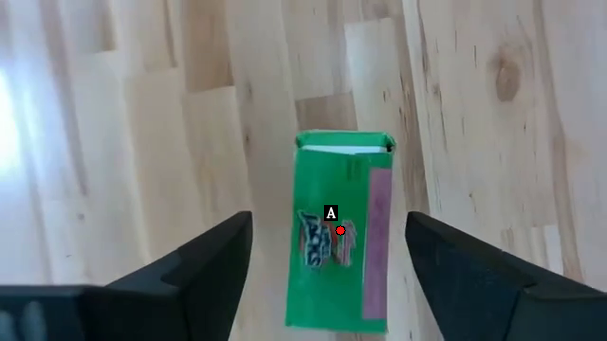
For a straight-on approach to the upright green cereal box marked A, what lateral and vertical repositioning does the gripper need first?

Jog 2 millimeters right and 0 millimeters down.

